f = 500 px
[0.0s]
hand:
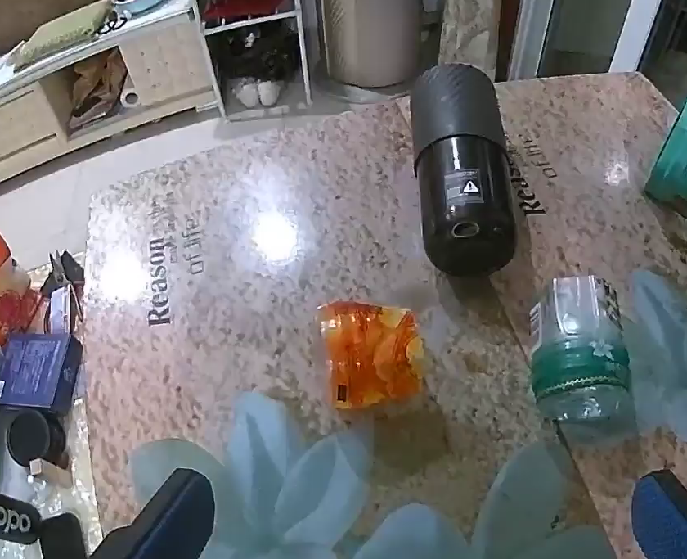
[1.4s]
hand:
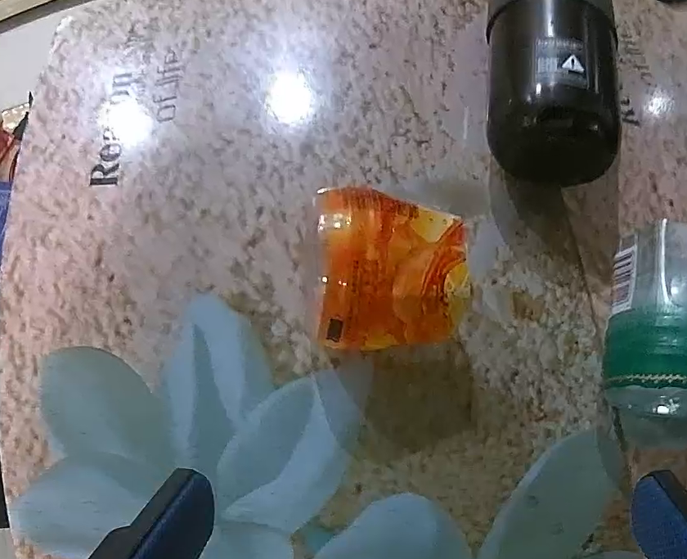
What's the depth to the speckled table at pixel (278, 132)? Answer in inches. 11 inches
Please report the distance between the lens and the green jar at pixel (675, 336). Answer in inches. 7 inches
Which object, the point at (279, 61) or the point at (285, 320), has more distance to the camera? the point at (279, 61)
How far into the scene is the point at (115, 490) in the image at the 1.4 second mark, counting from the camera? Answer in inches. 8 inches
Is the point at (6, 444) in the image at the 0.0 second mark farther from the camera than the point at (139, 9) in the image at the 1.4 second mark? yes
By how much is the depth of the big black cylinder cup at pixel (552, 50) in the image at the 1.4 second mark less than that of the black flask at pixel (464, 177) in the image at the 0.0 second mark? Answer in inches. 5 inches
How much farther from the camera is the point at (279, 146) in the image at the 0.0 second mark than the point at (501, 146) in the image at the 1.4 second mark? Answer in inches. 9 inches
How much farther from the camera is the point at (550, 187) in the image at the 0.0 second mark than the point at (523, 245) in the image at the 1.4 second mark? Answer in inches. 7 inches
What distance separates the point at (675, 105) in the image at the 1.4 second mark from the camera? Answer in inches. 11 inches
